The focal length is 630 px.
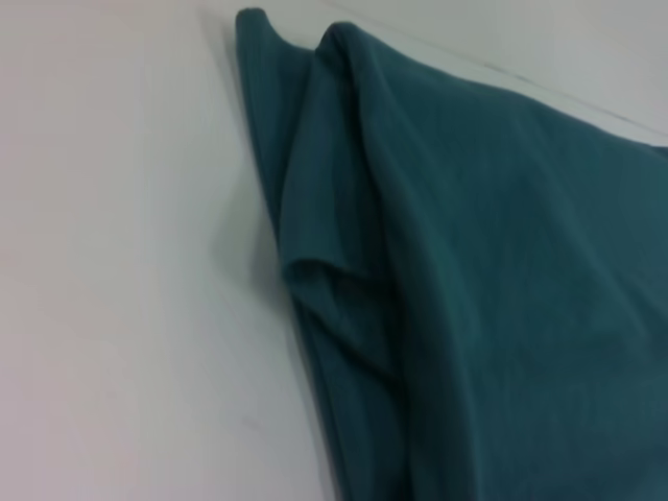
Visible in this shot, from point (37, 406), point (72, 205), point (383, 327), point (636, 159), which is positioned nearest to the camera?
point (37, 406)

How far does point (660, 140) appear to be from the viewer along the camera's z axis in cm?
50.9

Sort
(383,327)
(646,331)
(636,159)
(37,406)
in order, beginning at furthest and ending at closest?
(636,159) → (646,331) → (383,327) → (37,406)

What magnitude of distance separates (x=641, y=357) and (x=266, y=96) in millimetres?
207

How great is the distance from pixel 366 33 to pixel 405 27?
99mm

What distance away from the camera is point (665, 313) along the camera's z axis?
324mm

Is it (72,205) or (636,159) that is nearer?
(72,205)

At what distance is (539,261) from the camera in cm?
28.9

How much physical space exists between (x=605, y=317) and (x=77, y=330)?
0.745ft

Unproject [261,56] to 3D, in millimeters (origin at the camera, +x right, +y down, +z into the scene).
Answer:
(-28, -85, 275)

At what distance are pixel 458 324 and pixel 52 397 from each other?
0.141m

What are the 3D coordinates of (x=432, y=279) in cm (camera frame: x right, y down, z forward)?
(3.9, 0.9, 23.4)

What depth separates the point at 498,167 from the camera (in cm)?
31.8

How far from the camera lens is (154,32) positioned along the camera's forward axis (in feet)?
0.848

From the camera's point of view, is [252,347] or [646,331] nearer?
[252,347]

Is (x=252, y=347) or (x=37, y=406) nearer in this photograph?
(x=37, y=406)

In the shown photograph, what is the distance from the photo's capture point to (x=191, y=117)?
0.801 ft

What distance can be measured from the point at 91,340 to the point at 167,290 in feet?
0.096

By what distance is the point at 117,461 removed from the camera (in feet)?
0.539

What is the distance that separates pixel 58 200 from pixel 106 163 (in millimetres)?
24

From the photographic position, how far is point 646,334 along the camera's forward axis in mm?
306

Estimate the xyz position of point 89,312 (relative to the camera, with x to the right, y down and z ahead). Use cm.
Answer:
(-6.7, 1.6, 18.1)

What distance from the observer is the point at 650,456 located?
26.8 centimetres
